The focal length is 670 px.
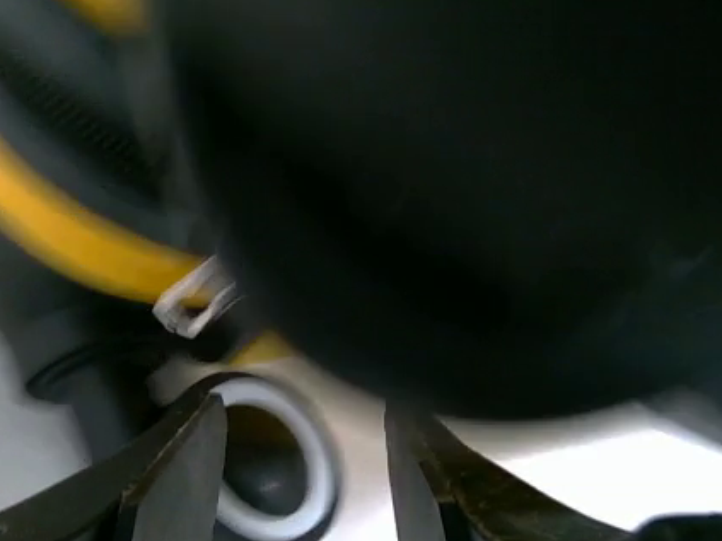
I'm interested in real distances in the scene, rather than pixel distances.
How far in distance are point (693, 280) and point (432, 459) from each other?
0.047m

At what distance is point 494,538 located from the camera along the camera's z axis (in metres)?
0.066

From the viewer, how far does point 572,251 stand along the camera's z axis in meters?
0.066

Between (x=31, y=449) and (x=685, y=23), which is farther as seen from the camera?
(x=31, y=449)

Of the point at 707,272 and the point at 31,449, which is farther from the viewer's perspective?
the point at 31,449

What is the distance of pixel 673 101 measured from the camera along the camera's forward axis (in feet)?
0.218

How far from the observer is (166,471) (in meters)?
0.093

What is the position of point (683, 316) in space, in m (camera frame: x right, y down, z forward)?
(0.032, 0.005, 0.068)

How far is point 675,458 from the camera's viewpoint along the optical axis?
1.112 ft

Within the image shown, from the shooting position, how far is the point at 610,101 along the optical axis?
66mm

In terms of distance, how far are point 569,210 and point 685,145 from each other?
0.043ft

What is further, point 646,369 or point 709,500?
point 709,500

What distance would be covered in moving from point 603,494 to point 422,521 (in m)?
0.243

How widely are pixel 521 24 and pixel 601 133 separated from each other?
0.042 feet

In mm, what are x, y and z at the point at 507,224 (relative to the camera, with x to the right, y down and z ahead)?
(14, -4, 66)

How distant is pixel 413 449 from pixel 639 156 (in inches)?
2.30

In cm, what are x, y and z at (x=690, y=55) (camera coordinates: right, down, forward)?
(3.1, -2.0, 6.6)

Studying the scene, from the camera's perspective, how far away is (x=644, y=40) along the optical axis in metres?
0.066

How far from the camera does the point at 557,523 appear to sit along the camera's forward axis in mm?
73

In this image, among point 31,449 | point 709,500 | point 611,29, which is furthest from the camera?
point 709,500

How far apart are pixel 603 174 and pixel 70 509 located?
7.1 centimetres

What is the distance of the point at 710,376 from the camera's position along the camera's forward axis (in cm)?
6.9

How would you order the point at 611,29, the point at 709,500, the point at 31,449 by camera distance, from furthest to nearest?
1. the point at 709,500
2. the point at 31,449
3. the point at 611,29
